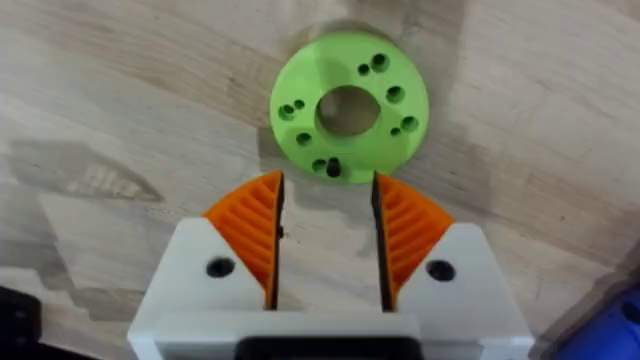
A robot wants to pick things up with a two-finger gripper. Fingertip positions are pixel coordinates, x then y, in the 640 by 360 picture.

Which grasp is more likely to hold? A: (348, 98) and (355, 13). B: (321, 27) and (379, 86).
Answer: A

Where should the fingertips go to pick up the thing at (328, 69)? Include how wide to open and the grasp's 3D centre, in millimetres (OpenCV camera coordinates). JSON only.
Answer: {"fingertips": [[256, 106], [342, 107]], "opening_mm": 52, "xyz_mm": [-15, -41, 220]}

